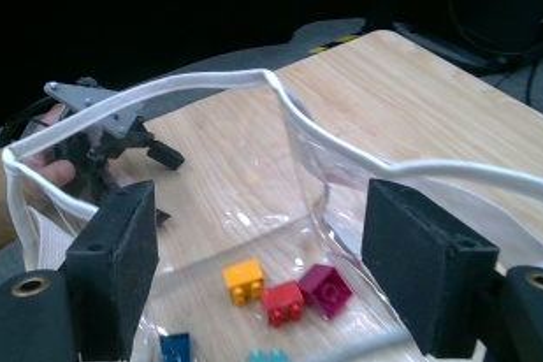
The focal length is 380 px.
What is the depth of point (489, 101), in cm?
47.9
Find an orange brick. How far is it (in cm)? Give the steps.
Pixel: (243, 280)
Edge pixels: (227, 287), (262, 276)
Size in the image = sqrt((262 - 227)**2 + (287 - 276)**2) = 37 px
Actual size ~ 3.0 cm
Depth = focal length * actual size / size in the image = 380 * 3.0 / 37 = 30.8 cm
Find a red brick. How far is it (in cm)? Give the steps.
Pixel: (282, 304)
Edge pixels: (266, 309), (302, 297)
Size in the image = sqrt((302 - 266)**2 + (309 - 297)**2) = 38 px
Actual size ~ 3.1 cm
Depth = focal length * actual size / size in the image = 380 * 3.1 / 38 = 31.0 cm
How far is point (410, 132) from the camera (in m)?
0.46
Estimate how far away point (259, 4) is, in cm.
142.9
